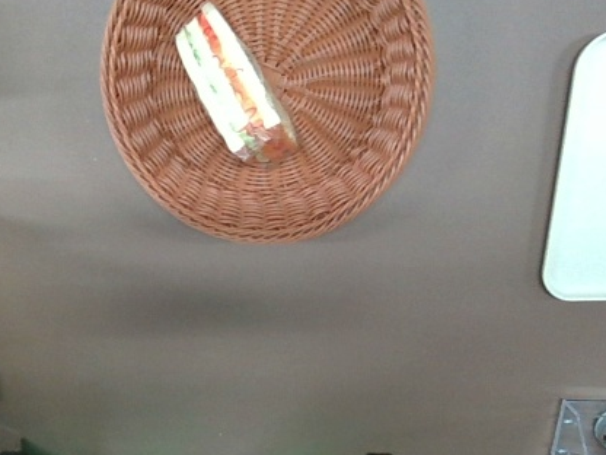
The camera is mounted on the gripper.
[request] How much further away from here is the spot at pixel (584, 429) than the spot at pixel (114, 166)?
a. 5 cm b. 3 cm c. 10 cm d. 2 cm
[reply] c
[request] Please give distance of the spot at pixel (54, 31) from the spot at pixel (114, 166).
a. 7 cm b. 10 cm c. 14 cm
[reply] c
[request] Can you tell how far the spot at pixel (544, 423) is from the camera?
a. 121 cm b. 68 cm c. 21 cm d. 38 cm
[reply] b
